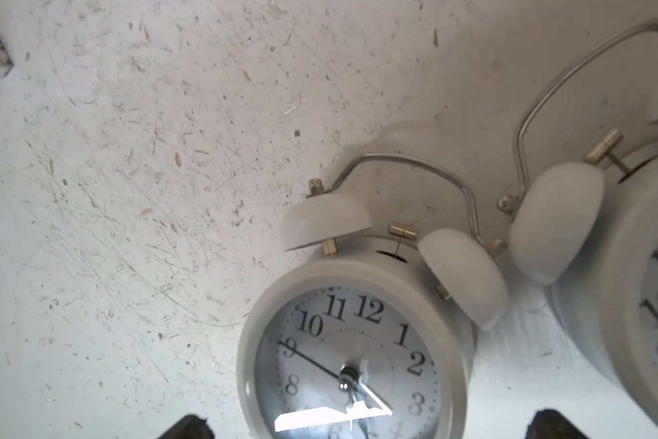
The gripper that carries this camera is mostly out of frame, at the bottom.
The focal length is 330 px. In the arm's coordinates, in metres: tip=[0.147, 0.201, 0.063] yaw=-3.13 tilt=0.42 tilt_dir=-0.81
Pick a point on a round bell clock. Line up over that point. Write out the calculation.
Round bell clock: pixel (354, 369)
Spot straight below the gripper: (384, 390)
Offset right in the picture ≈ -0.011 m
Offset up in the picture ≈ 0.006 m
Picture right, in the arm's axes = (cos(yaw), sin(yaw)) = (cos(-3.13), sin(-3.13)) = (-1.000, -0.012)
Picture up, in the arm's axes = (-sin(yaw), cos(yaw)) = (0.012, -1.000)
Move = offset right × picture right + offset up × picture up = -0.011 × (-1.000, -0.012) + 0.006 × (0.012, -1.000) = (0.011, -0.006) m
Target = tip + move = (0.147, 0.201) + (0.011, -0.006) = (0.158, 0.195) m
Length of the move = √(0.011² + (-0.006)²) = 0.013 m
Lined up before the move (within 0.02 m)? 0.013 < 0.02, so yes
